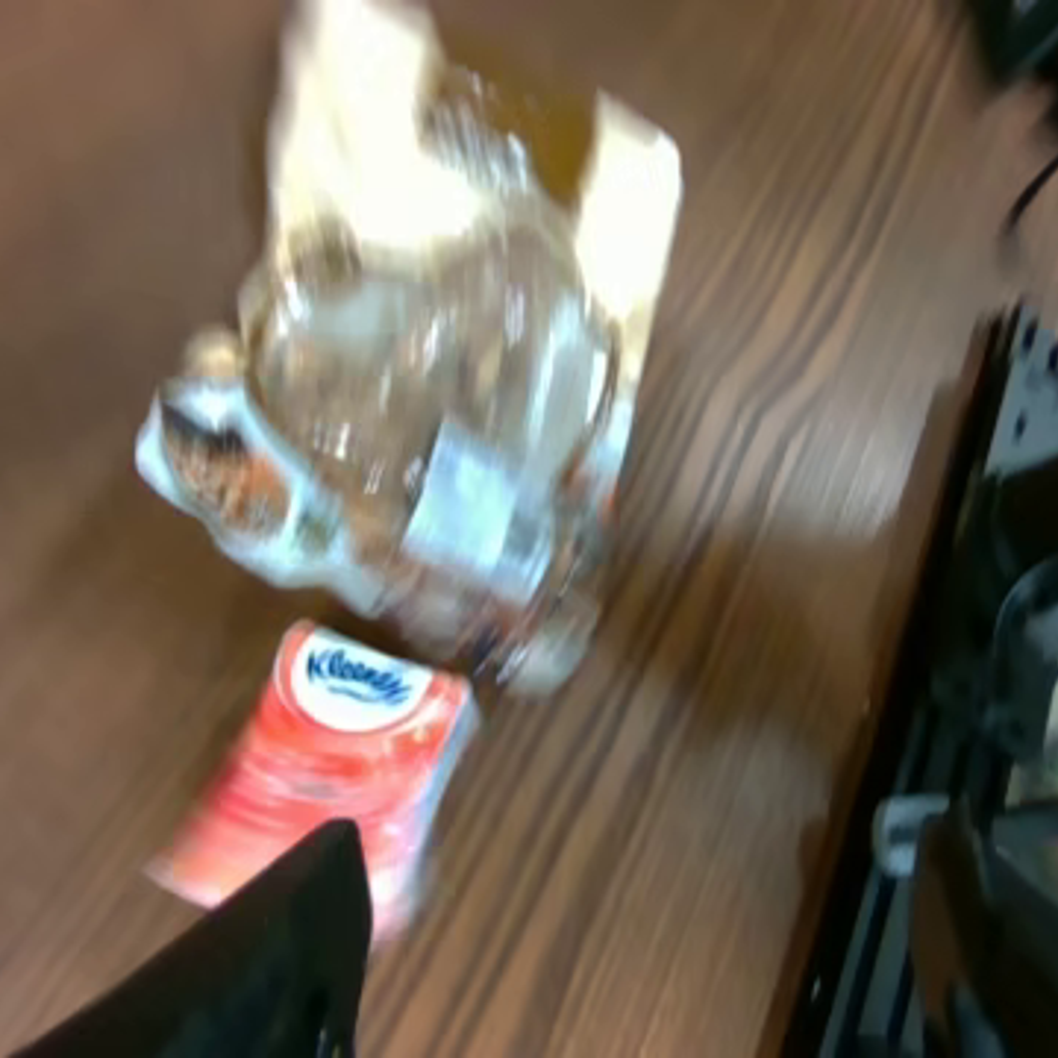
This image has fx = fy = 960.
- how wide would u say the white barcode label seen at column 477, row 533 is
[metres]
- 0.042 metres
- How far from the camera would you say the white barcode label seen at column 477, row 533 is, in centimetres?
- 27.7 centimetres
